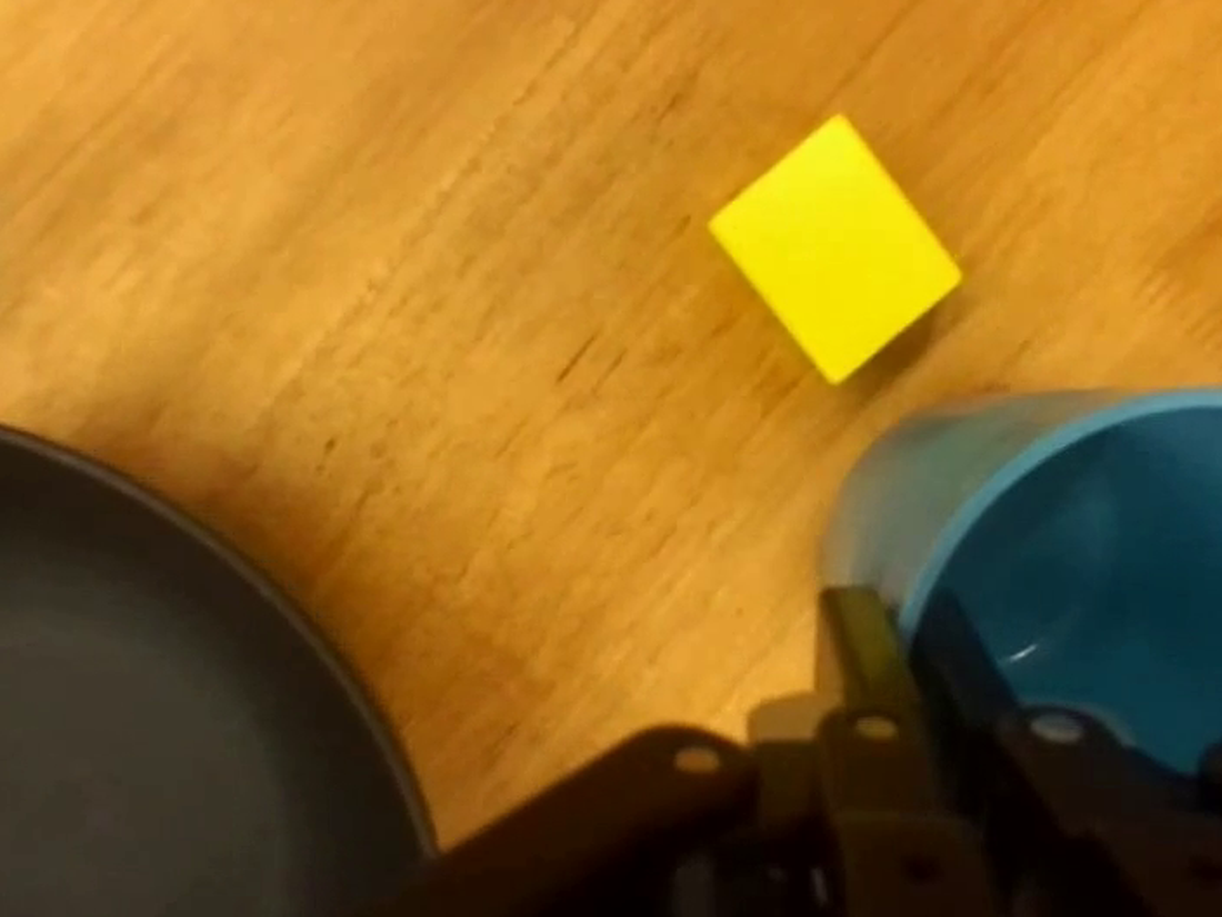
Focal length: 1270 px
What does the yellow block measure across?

28 mm

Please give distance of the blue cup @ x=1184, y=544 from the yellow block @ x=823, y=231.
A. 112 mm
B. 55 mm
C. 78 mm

C. 78 mm

